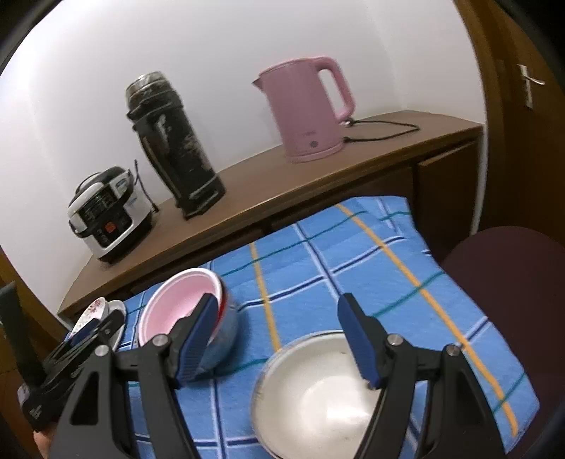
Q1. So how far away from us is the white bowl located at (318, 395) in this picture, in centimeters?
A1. Roughly 14.4 cm.

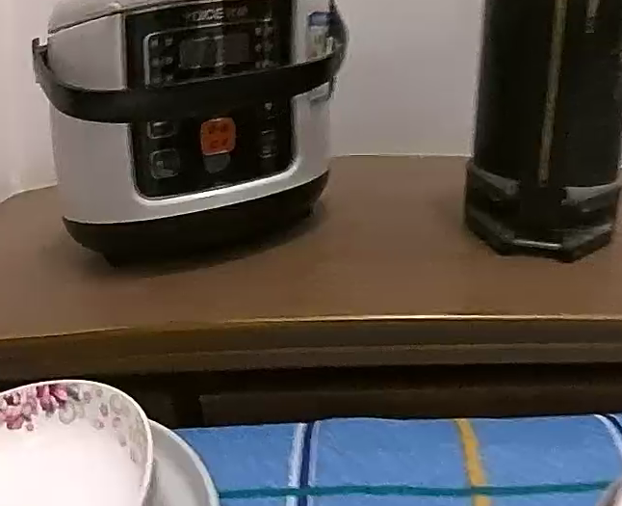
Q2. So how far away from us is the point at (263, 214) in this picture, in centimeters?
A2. Roughly 39.5 cm.

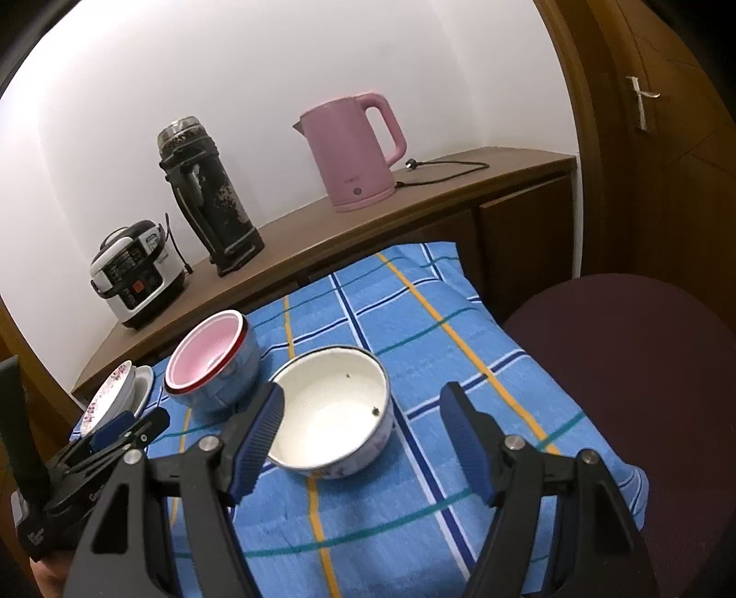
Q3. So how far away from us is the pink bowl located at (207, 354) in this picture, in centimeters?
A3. Roughly 32.0 cm.

